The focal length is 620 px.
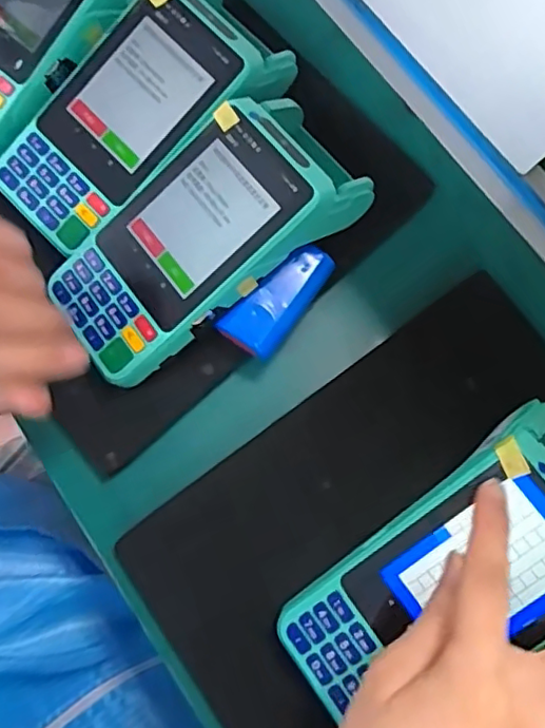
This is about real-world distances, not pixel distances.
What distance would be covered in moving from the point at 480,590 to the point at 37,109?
1.033 feet

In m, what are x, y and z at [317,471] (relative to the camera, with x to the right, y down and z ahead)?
(0.024, 0.054, 0.331)

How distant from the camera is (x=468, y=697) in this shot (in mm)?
228

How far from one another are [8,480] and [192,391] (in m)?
0.241

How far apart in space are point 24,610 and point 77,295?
20.3 cm

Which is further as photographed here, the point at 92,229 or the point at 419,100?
the point at 419,100

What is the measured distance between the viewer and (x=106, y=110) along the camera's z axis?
1.042 feet

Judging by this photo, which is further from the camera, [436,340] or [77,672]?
[77,672]

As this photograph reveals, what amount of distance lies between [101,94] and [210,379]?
0.163 metres

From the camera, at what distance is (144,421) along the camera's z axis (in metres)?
0.335

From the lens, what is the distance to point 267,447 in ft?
1.089

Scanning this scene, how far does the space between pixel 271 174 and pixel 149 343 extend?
4.04 inches

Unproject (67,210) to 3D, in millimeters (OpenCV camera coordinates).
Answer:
(-110, -84, 325)

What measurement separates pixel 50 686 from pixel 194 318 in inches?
9.82

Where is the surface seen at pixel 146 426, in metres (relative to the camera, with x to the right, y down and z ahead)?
(-0.068, 0.031, 0.335)

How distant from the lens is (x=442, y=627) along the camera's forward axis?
0.244 metres

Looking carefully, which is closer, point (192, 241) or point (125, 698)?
point (192, 241)

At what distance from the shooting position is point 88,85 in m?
0.316

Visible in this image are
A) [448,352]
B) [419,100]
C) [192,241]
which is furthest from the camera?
[419,100]

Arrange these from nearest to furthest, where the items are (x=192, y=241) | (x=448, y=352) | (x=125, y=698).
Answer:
1. (x=192, y=241)
2. (x=448, y=352)
3. (x=125, y=698)

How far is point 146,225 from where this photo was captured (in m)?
0.313

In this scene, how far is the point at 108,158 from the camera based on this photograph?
1.047 feet

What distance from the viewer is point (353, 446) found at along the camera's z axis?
0.333 m
